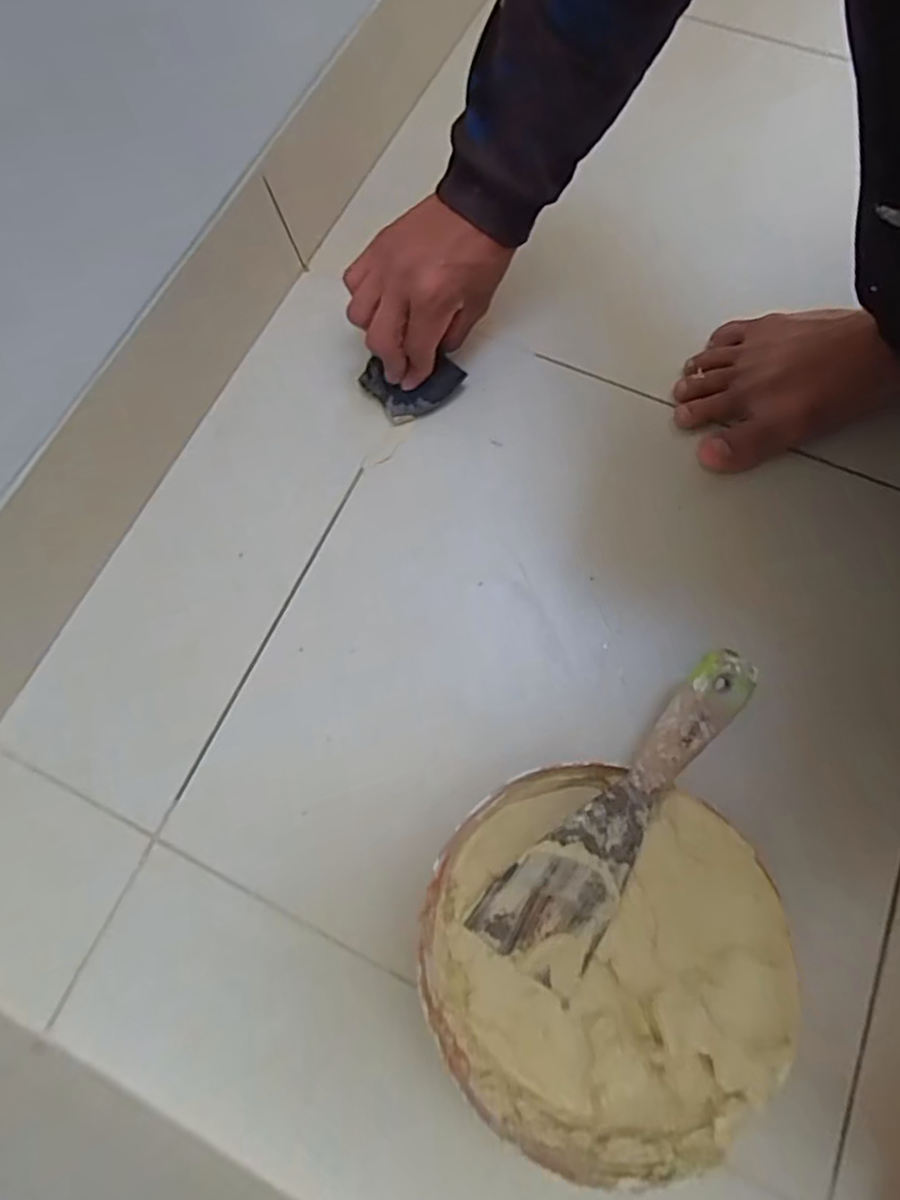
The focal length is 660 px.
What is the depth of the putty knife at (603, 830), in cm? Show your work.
Edge pixels: (729, 651), (515, 957)
True size across the line of sight ≈ 20.3 cm
Apparent size = √((729 − 515)² + (957 − 651)²) = 373 px
Depth = focal length × true size ÷ apparent size = 660 × 20.3 ÷ 373 = 35.9 cm
